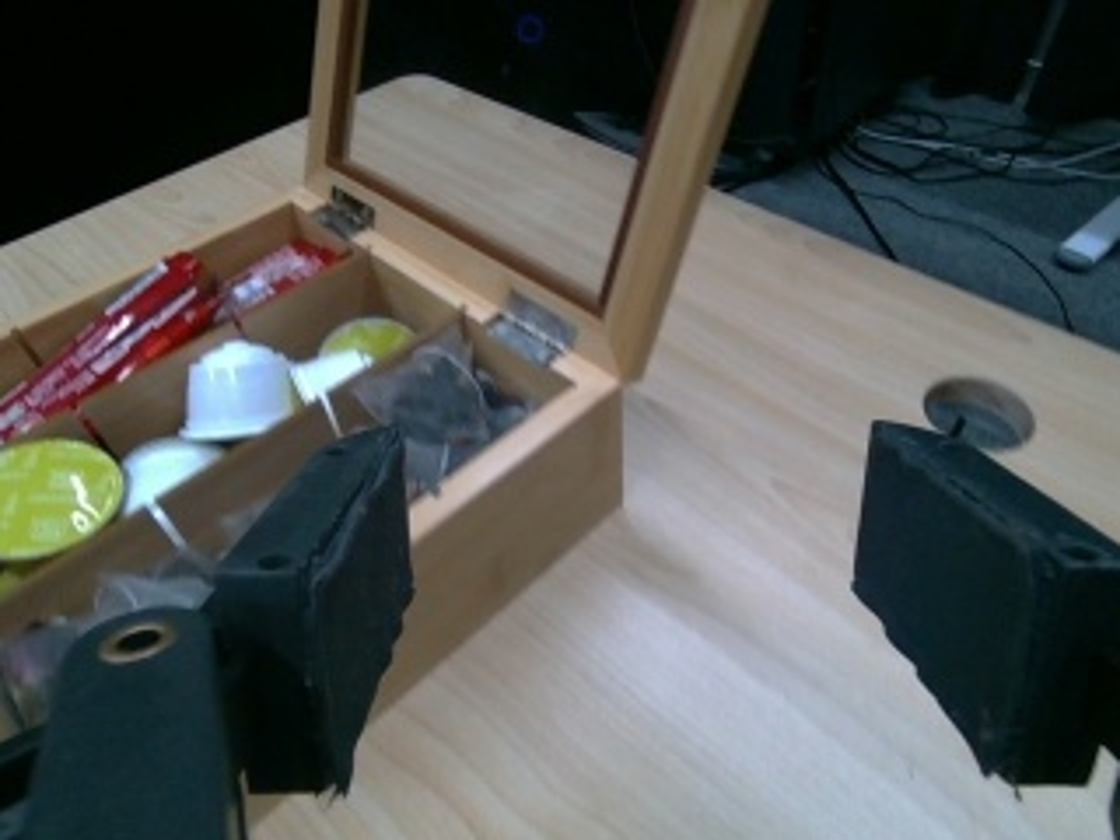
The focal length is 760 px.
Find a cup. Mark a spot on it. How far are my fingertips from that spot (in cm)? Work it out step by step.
Where the fingertips would meet: pixel (629, 464), depth ≈ 11.2 cm
Cup: pixel (239, 400), depth ≈ 29.8 cm
Ahead = object depth - fingertip depth = 29.8 - 11.2 = 18.6 cm
Right of the fingertips ≈ -13.8 cm
Down from the fingertips ≈ -1.4 cm
Total distance = sqrt(ahead^2 + right^2 + down^2) = sqrt(18.6^2 + (-13.8)^2 + (-1.4)^2) = 23.2 cm
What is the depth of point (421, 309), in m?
0.341
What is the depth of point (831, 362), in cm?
39.2
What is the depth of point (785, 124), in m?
1.610
